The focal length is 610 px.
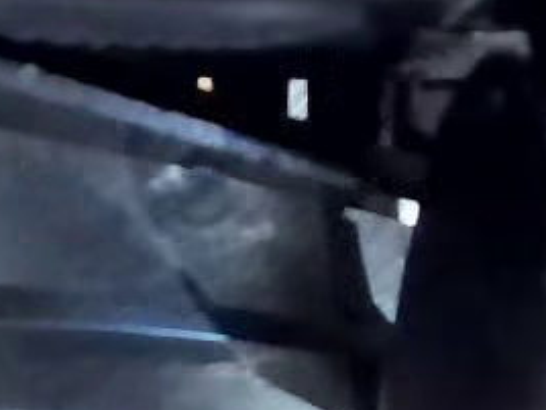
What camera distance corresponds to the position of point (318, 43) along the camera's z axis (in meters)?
0.062

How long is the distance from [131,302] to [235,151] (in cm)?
3.6

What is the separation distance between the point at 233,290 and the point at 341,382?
0.085ft

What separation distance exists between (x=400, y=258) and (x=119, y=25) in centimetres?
6.6

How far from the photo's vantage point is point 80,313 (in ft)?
0.376

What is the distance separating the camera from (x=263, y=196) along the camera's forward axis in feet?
0.351

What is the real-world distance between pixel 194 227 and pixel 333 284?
0.088 ft

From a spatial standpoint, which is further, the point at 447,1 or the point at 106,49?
the point at 106,49

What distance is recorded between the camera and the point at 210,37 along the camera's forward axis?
0.060 m

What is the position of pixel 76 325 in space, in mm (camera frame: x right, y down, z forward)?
(-36, 22, 115)

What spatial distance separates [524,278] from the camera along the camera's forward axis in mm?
55

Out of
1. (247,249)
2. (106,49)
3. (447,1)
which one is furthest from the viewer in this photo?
(247,249)

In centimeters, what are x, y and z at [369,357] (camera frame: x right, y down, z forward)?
(1.8, 2.8, 11.0)

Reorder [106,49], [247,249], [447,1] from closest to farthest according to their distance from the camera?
[447,1], [106,49], [247,249]

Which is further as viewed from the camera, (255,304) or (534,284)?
(255,304)

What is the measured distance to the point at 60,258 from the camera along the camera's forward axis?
111 mm

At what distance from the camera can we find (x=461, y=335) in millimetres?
64

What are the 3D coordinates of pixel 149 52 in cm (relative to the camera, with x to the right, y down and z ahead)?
(-1.8, -2.2, 8.8)

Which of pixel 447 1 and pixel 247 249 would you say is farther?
pixel 247 249

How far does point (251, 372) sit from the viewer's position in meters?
0.116

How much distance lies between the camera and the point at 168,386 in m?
0.117
